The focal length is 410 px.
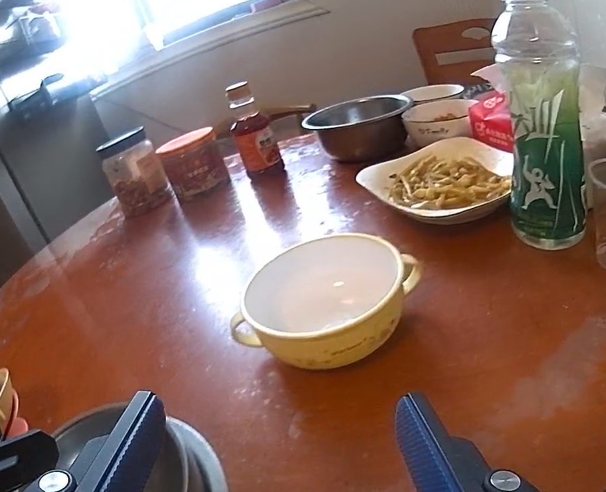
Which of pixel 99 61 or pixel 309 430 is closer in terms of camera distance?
pixel 309 430

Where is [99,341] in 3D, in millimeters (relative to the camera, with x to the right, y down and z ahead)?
(-206, 94, 374)

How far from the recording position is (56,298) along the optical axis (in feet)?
1.643

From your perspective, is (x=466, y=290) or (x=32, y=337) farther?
(x=32, y=337)

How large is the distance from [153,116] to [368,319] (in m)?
1.454

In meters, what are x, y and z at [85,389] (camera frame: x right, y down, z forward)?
(-0.193, 0.124, 0.314)

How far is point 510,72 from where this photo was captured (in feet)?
0.831

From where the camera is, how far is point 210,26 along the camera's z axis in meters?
1.339

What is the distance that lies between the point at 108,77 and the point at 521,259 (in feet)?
4.588

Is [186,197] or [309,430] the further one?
[186,197]

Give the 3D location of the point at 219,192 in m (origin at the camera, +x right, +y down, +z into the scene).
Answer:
(-0.130, -0.086, 0.640)

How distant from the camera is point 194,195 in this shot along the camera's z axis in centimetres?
64.3

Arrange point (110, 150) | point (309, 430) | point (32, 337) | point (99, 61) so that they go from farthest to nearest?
point (99, 61) > point (110, 150) > point (32, 337) > point (309, 430)

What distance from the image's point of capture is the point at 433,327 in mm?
272

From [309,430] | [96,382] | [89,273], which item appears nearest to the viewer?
[309,430]

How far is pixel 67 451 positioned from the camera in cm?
18.4

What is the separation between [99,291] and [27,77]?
39.69 inches

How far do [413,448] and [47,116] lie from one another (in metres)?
1.395

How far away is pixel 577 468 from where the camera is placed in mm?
152

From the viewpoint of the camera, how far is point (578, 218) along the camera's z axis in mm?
278

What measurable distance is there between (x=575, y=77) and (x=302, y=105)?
3.857ft

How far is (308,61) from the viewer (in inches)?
52.93

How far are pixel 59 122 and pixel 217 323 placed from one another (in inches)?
47.10
